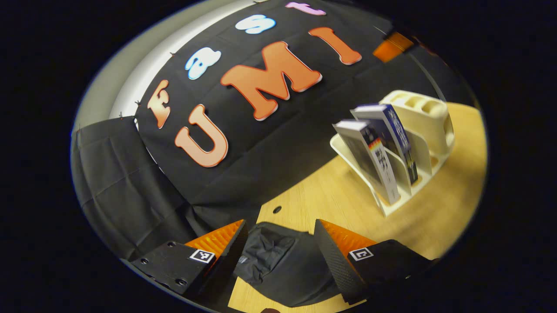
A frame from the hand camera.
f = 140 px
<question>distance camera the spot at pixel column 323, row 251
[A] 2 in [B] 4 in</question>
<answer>[B]</answer>
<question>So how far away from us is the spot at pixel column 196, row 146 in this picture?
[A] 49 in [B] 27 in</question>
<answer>[B]</answer>
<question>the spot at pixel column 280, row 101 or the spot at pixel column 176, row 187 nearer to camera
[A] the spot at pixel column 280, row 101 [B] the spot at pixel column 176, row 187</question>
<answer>[A]</answer>
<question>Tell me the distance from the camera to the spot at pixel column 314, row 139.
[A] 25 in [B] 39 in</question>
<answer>[A]</answer>
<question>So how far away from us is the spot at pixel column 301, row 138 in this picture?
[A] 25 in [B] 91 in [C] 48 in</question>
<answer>[A]</answer>
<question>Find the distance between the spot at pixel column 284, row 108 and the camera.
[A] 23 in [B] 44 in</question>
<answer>[A]</answer>
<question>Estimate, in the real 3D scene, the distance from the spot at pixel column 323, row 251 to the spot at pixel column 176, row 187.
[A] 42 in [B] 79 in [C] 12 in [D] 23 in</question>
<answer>[A]</answer>
